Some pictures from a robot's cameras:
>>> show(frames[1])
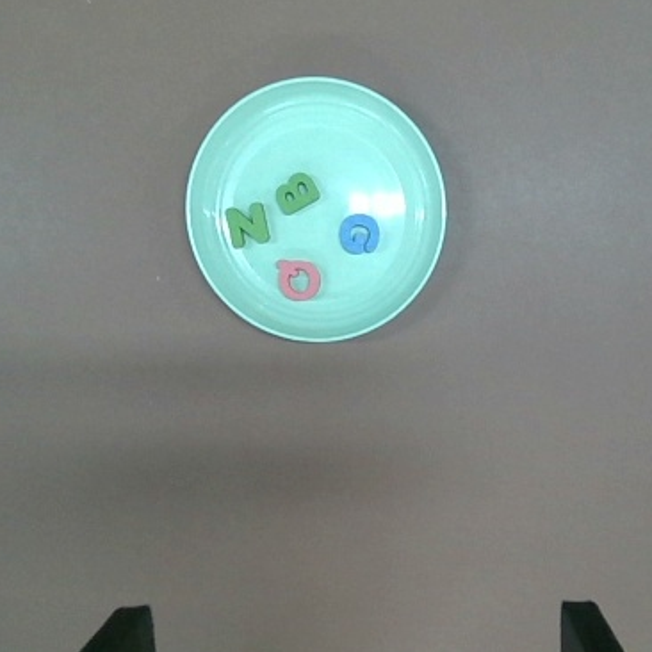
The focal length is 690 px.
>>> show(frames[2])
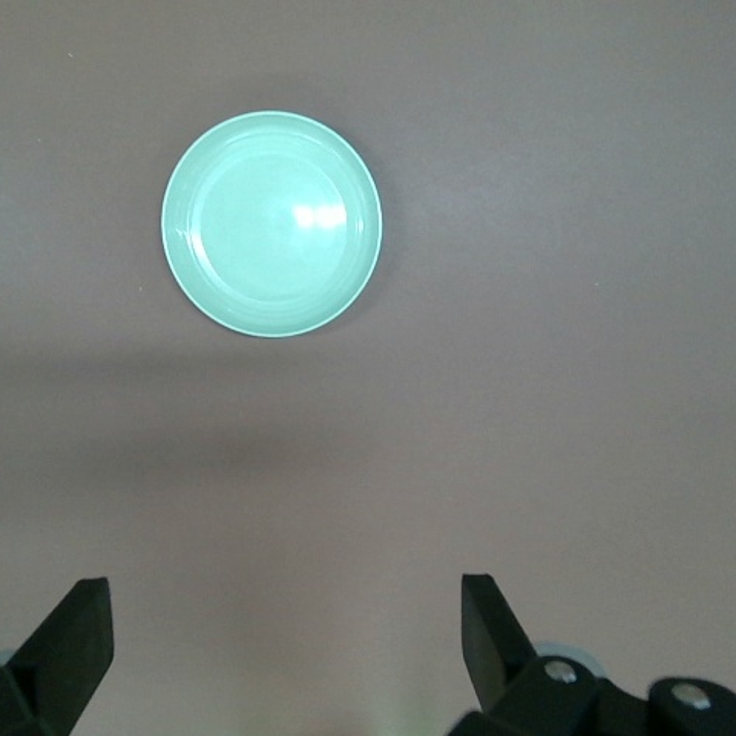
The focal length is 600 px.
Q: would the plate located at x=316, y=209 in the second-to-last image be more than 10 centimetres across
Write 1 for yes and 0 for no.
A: 1
